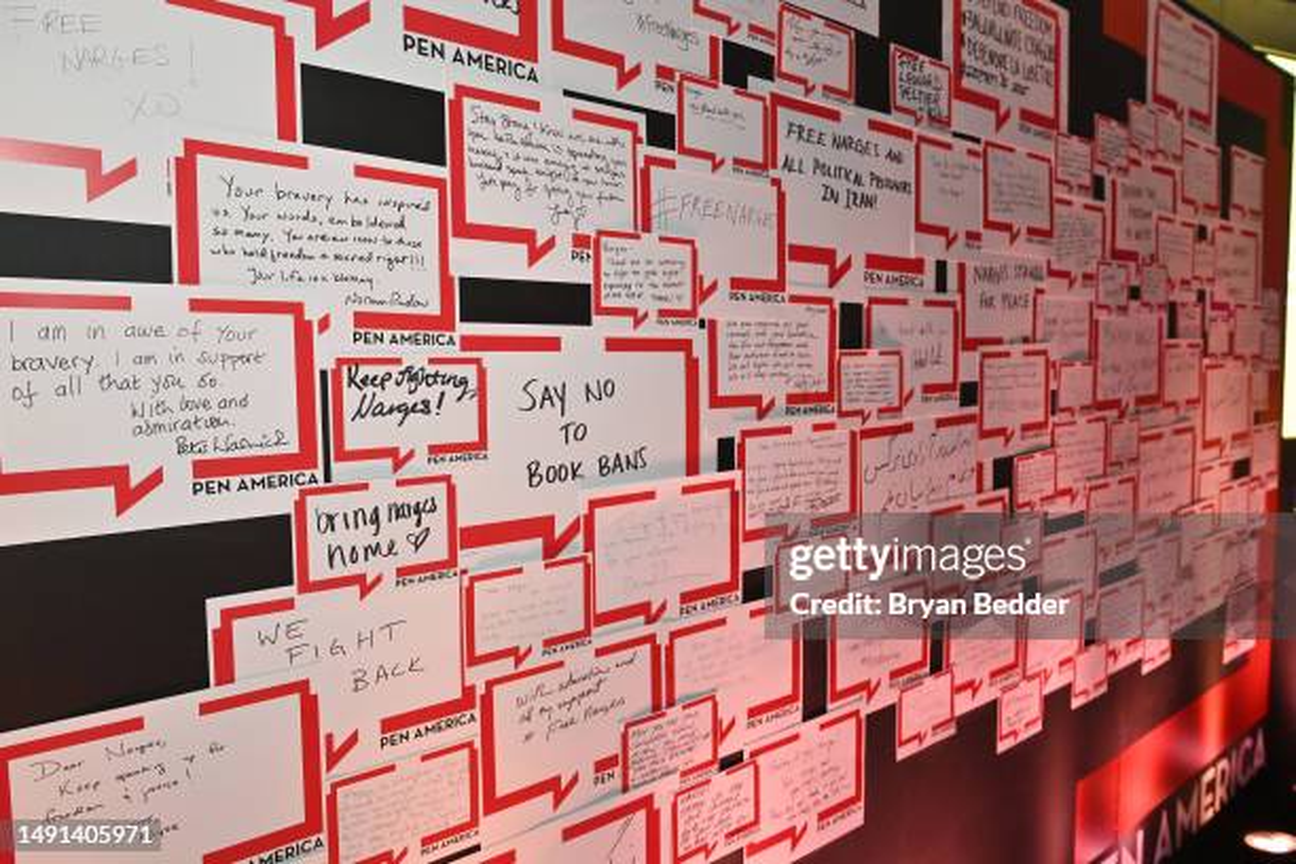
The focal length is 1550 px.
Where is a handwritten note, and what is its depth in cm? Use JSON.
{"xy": [358, 661], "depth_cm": 144.7}
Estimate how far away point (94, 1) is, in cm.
129.7
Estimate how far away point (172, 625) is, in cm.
135.0
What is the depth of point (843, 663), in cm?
192.5
